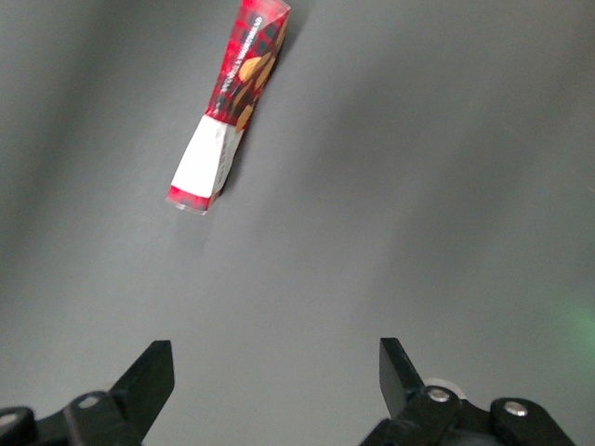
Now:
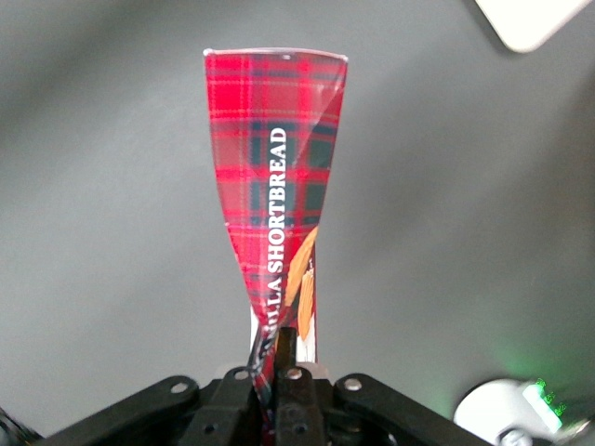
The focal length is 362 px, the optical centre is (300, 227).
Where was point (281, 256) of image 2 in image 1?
moved
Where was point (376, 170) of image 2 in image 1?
[431, 97]
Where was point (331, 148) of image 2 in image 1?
moved
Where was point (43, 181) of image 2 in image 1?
[88, 255]
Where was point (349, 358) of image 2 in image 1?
[473, 316]
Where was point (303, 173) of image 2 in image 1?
moved
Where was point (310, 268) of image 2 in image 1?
moved
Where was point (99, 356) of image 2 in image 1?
[213, 414]
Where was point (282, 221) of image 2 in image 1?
moved
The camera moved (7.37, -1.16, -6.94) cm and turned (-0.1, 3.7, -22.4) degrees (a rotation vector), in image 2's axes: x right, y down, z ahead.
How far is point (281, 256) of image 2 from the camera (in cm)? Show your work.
In image 1: it moved, so can't triangulate
Depth ≈ 11.1 cm
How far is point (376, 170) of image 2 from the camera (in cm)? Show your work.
In image 1: (431, 97)
Lens distortion: small
Without the rotation = (431, 97) rotated by (0.1, -3.7, 22.4) degrees = (444, 153)
Disparity in x = 444 - 376 = 68 px
Pixels from centre = 444 - 300 = 144 px
Depth = (focal length * move right - pixels from centre * move ahead) / disparity = (362 * 7.37 - 144 * (-6.94)) / 68 = (2667.94 - (-999.36)) / 68 = 3667.3 / 68 = 53.9 cm
